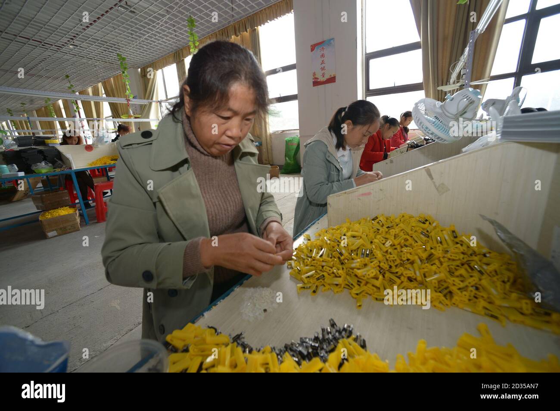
Question: Compute the depth of the green cotton jacket seen at [168, 223] in camera coordinates. Use m. No need to be exact.
Answer: 0.78

Question: Depth to the green plastic bag seen at [291, 156], please. Use m. No need to be exact.
Answer: 4.51

Question: What's the distance between the green plastic bag seen at [291, 156] and the green cotton jacket seen at [168, 223] (m)? No need to be exact.
Answer: 3.85

Question: how far is it the pile of yellow lighter casings seen at [56, 212] to the older woman in green jacket seen at [195, 196]
Use m. No need to be exact.
Answer: 2.54

